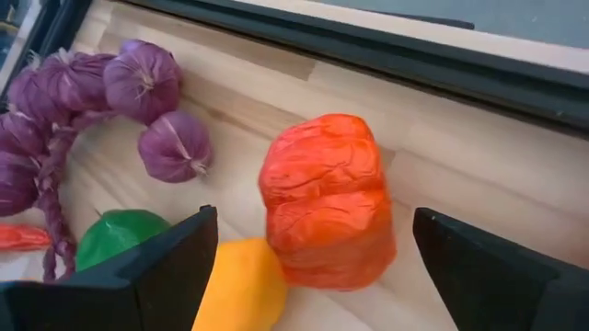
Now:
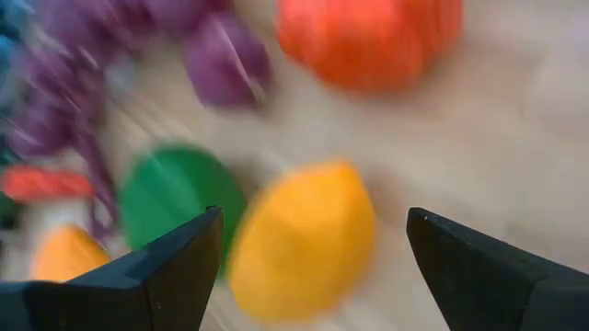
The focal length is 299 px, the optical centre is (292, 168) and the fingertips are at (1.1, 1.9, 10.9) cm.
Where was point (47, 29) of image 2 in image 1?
[17, 105]
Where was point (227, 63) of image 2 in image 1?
[172, 147]
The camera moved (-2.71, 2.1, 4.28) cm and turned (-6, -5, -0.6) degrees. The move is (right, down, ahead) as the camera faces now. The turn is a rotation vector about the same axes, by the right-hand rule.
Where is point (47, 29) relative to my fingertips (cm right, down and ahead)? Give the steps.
Same point in image 1: (17, 105)
Lens distortion: small
Without the rotation = (17, 105) rotated by (6, 5, 0.6) degrees = (56, 75)
Parallax in y = 75 - 29 = 46 px
Pixels from centre = 75 - 168 = -93 px
Depth = (focal length * move down - pixels from centre * move ahead) / parallax = (299 * 2.1 - (-93) * 4.28) / 46 = (627.9 - (-398.04)) / 46 = 1025.94 / 46 = 22.3 cm
Right of the camera ≈ -18.5 cm
Down from the camera ≈ -10.5 cm
Offset = (right, down, depth) - fingertips = (-18.5, -10.5, 22.3) - (1.1, 1.9, 10.9) = (-19.6, -12.4, 11.4) cm
Between the fingers? no
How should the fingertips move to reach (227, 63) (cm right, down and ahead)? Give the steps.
Same point in image 1: (172, 147)
Lens distortion: small
Without the rotation = (172, 147) rotated by (6, 5, 0.6) degrees = (200, 115)
Parallax in y = 115 - 63 = 52 px
Pixels from centre = 115 - 168 = -53 px
Depth = (focal length * move down - pixels from centre * move ahead) / parallax = (299 * 2.1 - (-53) * 4.28) / 52 = (627.9 - (-226.84)) / 52 = 854.74 / 52 = 16.4 cm
Right of the camera = (x - centre x) * depth / focal length = (227 - 292) * 16.4 / 299 = -3.6 cm
Down from the camera = (y - centre y) * depth / focal length = (63 - 168) * 16.4 / 299 = -5.8 cm
Offset = (right, down, depth) - fingertips = (-3.6, -5.8, 16.4) - (1.1, 1.9, 10.9) = (-4.7, -7.7, 5.5) cm
Between the fingers? no
